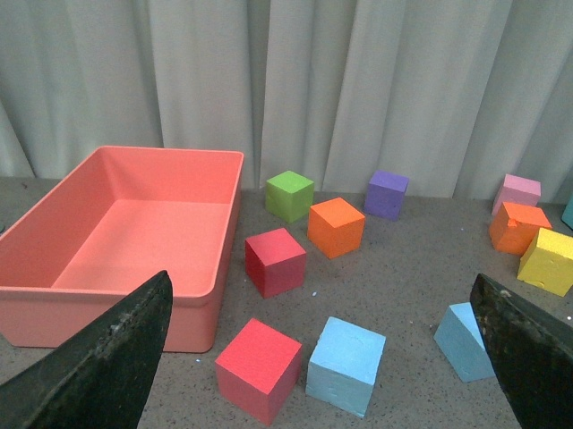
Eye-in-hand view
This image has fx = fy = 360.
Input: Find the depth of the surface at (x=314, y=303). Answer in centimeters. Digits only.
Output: 46.8
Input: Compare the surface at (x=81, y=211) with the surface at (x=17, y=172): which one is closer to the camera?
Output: surface at (x=81, y=211)
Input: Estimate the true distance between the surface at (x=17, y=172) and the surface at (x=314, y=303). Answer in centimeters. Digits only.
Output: 64.9
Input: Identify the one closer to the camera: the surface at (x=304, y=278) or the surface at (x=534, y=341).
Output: surface at (x=534, y=341)
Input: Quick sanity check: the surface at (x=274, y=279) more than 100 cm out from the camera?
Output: No.
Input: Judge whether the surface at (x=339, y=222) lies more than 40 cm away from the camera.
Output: Yes.
